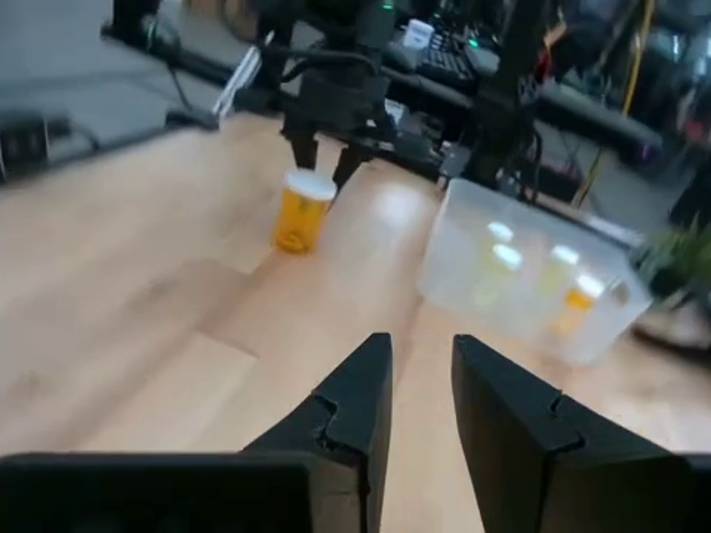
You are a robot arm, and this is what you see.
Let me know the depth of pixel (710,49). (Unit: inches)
About 150.3in
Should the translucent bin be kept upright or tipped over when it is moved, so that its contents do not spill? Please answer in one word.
Upright
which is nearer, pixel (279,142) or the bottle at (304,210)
The bottle at (304,210)
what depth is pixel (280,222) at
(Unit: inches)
About 16.8in
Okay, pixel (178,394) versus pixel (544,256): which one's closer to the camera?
Pixel (178,394)
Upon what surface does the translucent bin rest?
On the wooden tabletop
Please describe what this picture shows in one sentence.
A black gripper faces a wooden tabletop on which an orange bottle with a white lid and a translucent bin of similar bottles are placed, with dark robotic equipment and cables behind them.
